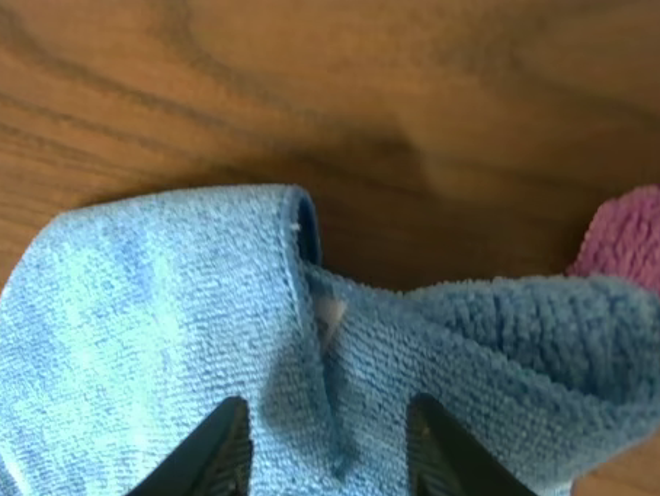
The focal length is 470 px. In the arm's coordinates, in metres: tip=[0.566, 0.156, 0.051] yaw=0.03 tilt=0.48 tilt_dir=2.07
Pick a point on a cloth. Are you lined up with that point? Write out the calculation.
Cloth: pixel (154, 319)
Where the gripper would land: (333, 413)
Error right in the picture ~ -0.056 m
Error up in the picture ~ 0.017 m
Picture right, in the arm's axes = (cos(yaw), sin(yaw)) = (cos(0.03), sin(0.03)) = (1.000, 0.030)
Picture up, in the arm's axes = (-sin(yaw), cos(yaw)) = (-0.030, 1.000)
Move = error right * picture right + error up * picture up = -0.056 * (1.000, 0.030) + 0.017 * (-0.030, 1.000) = (-0.057, 0.015) m
New position = tip + move = (0.566, 0.156) + (-0.057, 0.015) = (0.509, 0.171) m
Length of the move = sqrt((-0.057)**2 + 0.015**2) = 0.059 m
Lined up (within 0.02 m)? 0.059 >= 0.02, so no
